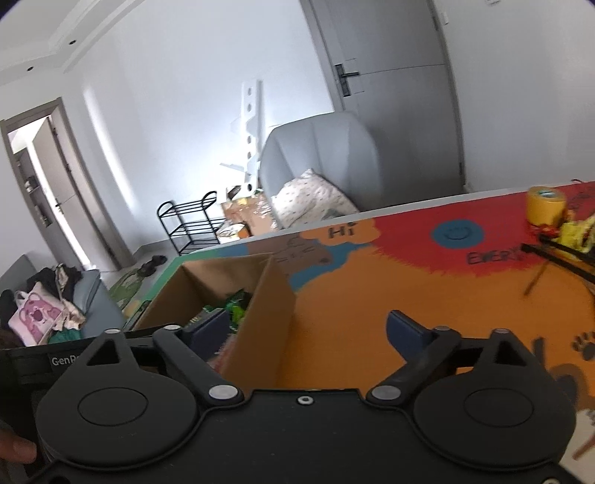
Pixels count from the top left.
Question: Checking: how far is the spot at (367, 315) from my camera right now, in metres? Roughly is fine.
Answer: 0.35 m

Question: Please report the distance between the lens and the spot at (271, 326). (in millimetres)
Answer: 296 mm

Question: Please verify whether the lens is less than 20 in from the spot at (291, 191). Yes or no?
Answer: no

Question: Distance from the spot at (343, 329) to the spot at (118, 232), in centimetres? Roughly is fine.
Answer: 300 cm

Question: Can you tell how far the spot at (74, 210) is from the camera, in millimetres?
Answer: 2313 mm

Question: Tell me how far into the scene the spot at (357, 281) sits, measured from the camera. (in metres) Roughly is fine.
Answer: 0.41 m

